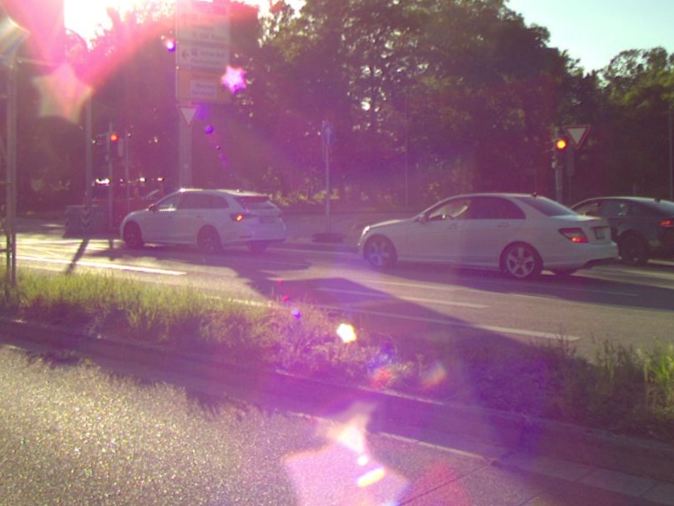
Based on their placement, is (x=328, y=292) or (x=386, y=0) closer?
(x=328, y=292)

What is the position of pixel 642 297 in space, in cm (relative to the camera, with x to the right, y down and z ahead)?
(419, 56, 1290)

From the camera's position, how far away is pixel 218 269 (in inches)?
622

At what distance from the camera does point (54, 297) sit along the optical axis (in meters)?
8.30

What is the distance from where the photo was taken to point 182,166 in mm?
66124

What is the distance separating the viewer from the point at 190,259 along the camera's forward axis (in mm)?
18340

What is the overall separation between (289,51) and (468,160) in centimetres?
1831

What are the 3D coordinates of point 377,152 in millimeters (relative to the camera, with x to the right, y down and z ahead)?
(3132, -7920, 70625)

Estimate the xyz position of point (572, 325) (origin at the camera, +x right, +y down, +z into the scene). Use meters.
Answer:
(2.40, 0.71, 9.50)

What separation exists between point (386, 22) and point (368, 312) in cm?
6104

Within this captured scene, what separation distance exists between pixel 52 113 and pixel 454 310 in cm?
5573

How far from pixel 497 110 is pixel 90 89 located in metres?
35.3

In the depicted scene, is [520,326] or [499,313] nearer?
[520,326]

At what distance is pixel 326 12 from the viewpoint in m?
69.5

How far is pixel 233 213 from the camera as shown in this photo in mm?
19096

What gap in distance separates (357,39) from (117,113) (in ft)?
85.4

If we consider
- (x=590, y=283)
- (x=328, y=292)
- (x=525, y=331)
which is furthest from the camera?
(x=590, y=283)

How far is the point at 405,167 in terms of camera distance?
239 ft

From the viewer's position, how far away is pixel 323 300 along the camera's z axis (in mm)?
11387

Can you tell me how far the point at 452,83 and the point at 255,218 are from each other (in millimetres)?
64156

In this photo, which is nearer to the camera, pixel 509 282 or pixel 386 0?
pixel 509 282

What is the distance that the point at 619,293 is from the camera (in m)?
13.3

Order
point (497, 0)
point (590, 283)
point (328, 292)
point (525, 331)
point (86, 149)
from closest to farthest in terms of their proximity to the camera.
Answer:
point (525, 331) → point (328, 292) → point (590, 283) → point (86, 149) → point (497, 0)
